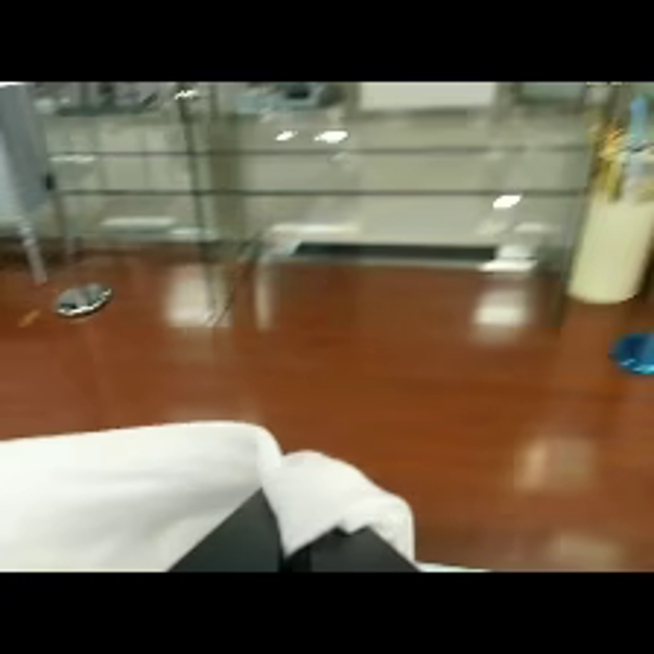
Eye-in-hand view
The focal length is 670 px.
Q: Depth estimate for the spot at (249, 526), please.
A: The depth is 153 millimeters.
